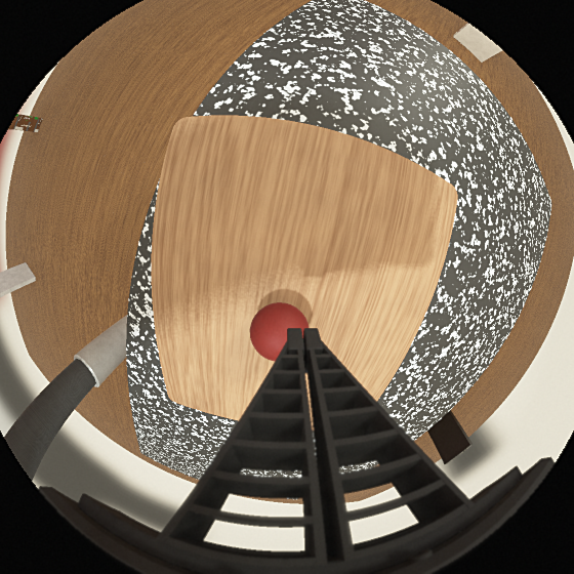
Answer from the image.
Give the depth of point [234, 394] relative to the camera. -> Roughly 10.0 inches.
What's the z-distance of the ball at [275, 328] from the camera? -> Roughly 6.3 inches.
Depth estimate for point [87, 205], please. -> Roughly 29.2 inches.
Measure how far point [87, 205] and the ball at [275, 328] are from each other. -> Roughly 59.4 inches.
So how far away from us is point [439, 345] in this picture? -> Roughly 9.0 inches.
